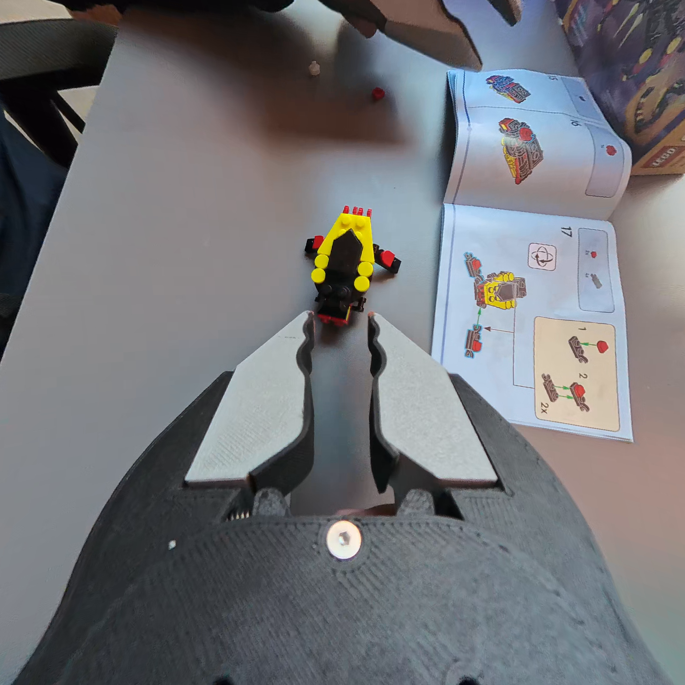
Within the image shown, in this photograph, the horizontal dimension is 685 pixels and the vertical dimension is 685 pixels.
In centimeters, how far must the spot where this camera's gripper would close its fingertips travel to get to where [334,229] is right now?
4.7

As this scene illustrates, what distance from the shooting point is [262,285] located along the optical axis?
17.6cm

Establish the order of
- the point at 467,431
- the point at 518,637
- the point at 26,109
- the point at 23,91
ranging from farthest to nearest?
1. the point at 26,109
2. the point at 23,91
3. the point at 467,431
4. the point at 518,637

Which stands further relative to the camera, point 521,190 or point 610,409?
point 521,190

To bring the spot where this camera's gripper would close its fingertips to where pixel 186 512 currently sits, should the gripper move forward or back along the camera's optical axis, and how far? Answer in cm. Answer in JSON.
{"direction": "back", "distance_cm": 9.6}

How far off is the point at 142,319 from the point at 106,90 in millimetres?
200

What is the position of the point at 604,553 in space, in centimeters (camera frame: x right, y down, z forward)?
(12.3, 9.9, 13.4)

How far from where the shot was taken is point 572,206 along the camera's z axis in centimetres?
18.1

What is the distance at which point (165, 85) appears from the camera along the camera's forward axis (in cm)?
22.4

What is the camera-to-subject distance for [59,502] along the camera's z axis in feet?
0.474

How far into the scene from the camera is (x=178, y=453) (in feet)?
0.224

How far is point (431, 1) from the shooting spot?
0.518ft

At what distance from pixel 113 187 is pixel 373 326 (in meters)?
0.212

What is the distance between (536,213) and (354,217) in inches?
4.89

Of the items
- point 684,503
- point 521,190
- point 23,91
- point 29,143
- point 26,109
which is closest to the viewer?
point 684,503

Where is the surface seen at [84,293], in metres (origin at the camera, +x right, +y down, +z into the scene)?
(-0.158, -0.030, 0.177)

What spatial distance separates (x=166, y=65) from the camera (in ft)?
0.756

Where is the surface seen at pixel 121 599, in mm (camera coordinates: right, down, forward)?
(-33, 38, 43)

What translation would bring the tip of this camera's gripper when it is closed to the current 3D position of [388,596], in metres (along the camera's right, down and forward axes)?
(0.007, 0.052, -0.109)

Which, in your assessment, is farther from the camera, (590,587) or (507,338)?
(507,338)

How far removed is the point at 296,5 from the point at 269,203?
205mm

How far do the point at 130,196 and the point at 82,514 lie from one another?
7.61 inches

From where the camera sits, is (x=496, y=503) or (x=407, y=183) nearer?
(x=496, y=503)

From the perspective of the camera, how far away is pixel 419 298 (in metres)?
0.172

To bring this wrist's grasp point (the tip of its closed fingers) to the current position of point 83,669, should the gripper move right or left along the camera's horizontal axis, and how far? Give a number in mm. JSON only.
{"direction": "left", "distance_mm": 33}

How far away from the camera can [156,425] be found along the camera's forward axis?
15.4 centimetres

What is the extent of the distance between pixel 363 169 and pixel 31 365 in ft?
0.777
